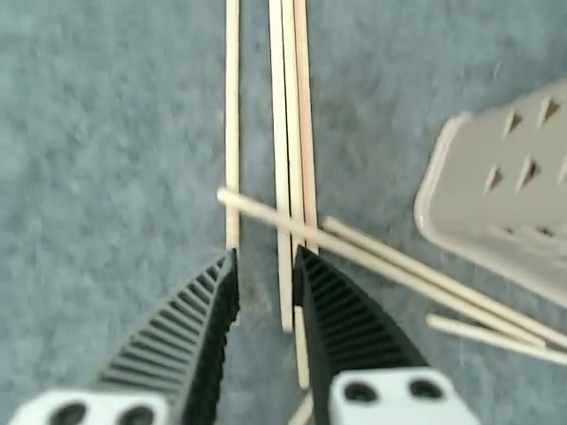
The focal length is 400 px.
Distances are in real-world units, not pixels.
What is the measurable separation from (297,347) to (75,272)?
99mm

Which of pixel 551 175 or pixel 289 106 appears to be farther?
pixel 289 106

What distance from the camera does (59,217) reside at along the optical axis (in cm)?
15.5

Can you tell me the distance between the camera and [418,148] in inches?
8.02

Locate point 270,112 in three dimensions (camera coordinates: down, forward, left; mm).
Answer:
(-46, 183, 5)

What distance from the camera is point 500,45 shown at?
0.735 feet

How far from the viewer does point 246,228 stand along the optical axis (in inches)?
6.89

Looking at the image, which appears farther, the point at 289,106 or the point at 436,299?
the point at 436,299

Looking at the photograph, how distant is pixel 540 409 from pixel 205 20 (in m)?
0.266

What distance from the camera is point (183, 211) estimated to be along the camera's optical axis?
0.551 feet

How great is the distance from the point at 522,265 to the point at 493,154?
0.057m

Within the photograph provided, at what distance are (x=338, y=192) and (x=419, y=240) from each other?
1.98 inches

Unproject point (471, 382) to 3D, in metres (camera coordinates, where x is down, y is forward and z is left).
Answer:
(0.089, 0.209, -0.099)

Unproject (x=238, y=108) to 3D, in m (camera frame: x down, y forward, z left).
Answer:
(-0.046, 0.178, 0.019)

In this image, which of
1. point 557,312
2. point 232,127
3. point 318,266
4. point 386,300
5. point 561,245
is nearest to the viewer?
point 318,266

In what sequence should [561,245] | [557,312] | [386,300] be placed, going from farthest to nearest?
[557,312] → [386,300] → [561,245]

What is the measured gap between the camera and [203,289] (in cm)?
10.7

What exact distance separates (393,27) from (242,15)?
0.079 meters

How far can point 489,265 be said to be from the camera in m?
0.207

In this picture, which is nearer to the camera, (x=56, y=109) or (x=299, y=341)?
(x=56, y=109)

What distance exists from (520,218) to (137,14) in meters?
0.171

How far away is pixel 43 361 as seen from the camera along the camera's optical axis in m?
0.151

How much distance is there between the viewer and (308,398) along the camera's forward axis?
0.184 metres
